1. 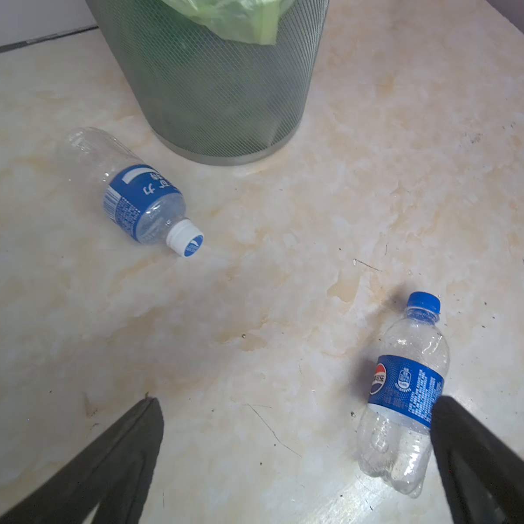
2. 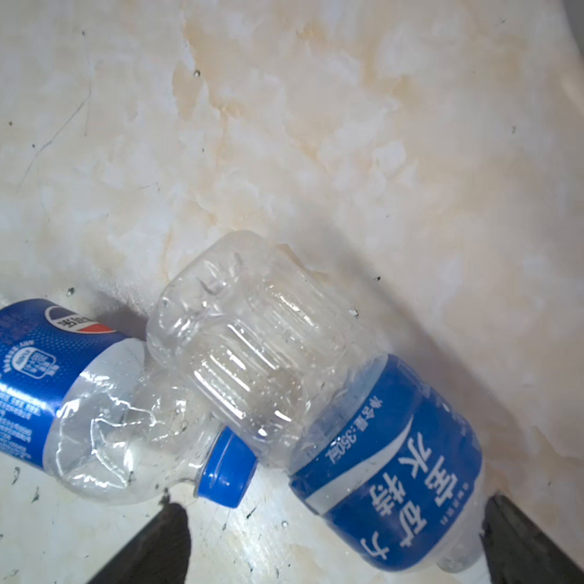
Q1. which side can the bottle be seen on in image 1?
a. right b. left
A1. a

